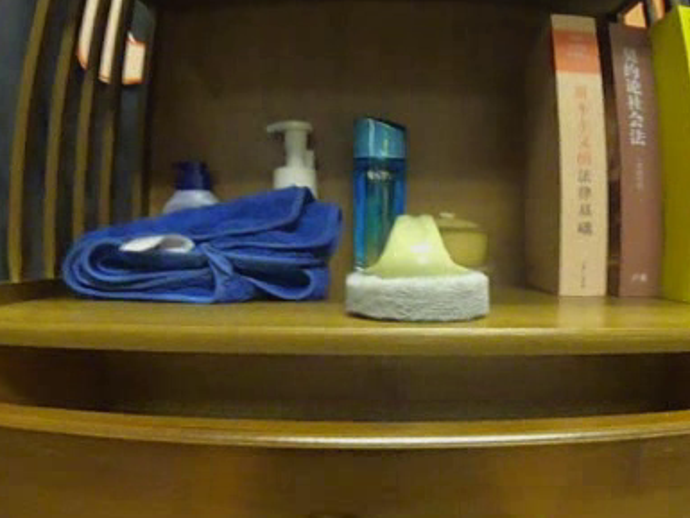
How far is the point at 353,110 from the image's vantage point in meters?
0.64

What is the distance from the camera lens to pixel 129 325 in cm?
29.2

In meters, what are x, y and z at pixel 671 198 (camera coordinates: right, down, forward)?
(0.267, -0.065, 0.431)

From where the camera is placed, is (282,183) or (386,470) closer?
(386,470)

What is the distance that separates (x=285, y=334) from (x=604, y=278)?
0.30m

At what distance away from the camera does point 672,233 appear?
0.43m

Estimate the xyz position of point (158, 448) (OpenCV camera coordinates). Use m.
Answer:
(-0.048, 0.054, 0.137)

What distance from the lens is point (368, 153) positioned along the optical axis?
571mm

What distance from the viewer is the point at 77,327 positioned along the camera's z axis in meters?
0.29

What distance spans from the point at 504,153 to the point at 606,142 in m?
0.17

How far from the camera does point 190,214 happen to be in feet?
1.44

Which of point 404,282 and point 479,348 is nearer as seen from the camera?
point 479,348

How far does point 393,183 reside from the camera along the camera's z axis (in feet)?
1.91

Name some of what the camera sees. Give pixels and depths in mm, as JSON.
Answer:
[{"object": "drawer", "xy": [353, 497], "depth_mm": 135}, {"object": "blue towel", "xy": [207, 250], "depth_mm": 376}]

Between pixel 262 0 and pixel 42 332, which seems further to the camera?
pixel 262 0

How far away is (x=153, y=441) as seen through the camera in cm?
13.7

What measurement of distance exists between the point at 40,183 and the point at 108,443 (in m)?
0.36

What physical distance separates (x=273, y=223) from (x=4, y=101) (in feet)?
2.55
